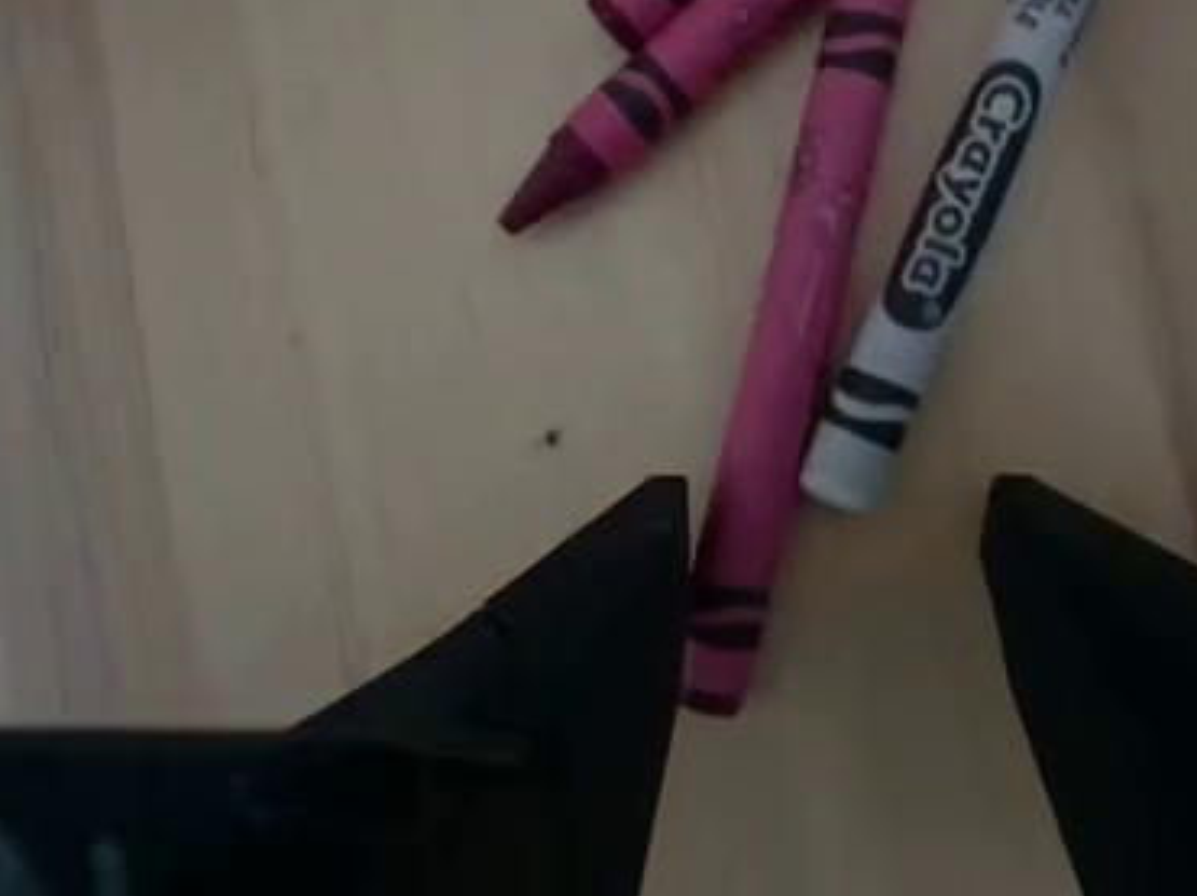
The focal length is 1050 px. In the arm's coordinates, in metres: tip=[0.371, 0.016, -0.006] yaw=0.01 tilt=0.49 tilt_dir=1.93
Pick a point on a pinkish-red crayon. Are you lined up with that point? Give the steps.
Pinkish-red crayon: pixel (787, 341)
Spot straight below the gripper: (851, 532)
Gap right in the picture ≈ -0.006 m
Gap up in the picture ≈ 0.019 m
Picture right, in the arm's axes = (cos(yaw), sin(yaw)) = (cos(0.01), sin(0.01)) = (1.000, 0.010)
Picture up, in the arm's axes = (-sin(yaw), cos(yaw)) = (-0.010, 1.000)
Move = gap right × picture right + gap up × picture up = -0.006 × (1.000, 0.010) + 0.019 × (-0.010, 1.000) = (-0.006, 0.019) m
Target = tip + move = (0.371, 0.016) + (-0.006, 0.019) = (0.365, 0.035) m
Distance to move = √((-0.006)² + 0.019²) = 0.01992 m
Lined up (within 0.02 m)? 0.01992 < 0.02, so yes
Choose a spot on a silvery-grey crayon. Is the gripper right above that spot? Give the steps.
Silvery-grey crayon: pixel (985, 153)
Spot straight below the gripper: (851, 532)
Gap right in the picture ≈ 0.014 m
Gap up in the picture ≈ 0.037 m
Picture right, in the arm's axes = (cos(yaw), sin(yaw)) = (cos(0.01), sin(0.01)) = (1.000, 0.010)
Picture up, in the arm's axes = (-sin(yaw), cos(yaw)) = (-0.010, 1.000)
Move = gap right × picture right + gap up × picture up = 0.014 × (1.000, 0.010) + 0.037 × (-0.010, 1.000) = (0.014, 0.037) m
Target = tip + move = (0.371, 0.016) + (0.014, 0.037) = (0.385, 0.053) m
Distance to move = √(0.014² + 0.037²) = 0.040 m
Lined up (within 0.02 m)? 0.040 ≥ 0.02, so no
